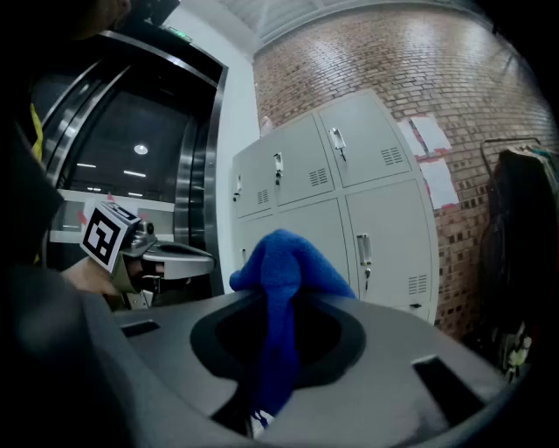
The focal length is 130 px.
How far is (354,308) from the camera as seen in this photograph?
61mm

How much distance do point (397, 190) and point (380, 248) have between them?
20.7 cm

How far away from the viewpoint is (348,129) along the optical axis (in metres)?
0.45

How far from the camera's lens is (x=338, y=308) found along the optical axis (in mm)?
65

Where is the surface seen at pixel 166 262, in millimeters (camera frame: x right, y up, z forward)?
(-153, -53, 142)

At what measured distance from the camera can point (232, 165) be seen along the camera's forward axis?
0.84 meters

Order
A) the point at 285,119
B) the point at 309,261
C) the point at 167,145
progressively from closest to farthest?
the point at 309,261 < the point at 167,145 < the point at 285,119

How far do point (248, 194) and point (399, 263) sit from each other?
75.1 centimetres

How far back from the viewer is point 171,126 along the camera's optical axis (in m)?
0.69

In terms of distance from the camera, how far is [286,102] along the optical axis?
1129 mm

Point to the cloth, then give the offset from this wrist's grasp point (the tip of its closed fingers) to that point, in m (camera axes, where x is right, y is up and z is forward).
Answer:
[284, 289], offset (0.010, 0.002, -0.013)

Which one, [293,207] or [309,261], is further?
[293,207]

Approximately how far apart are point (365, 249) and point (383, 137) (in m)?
0.43

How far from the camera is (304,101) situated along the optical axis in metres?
1.02

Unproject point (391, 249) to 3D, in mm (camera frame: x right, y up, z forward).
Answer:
(373, -91, 360)

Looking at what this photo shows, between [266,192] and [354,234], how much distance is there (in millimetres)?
443

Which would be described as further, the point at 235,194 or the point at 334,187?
the point at 235,194

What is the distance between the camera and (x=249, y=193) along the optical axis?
72.1 cm
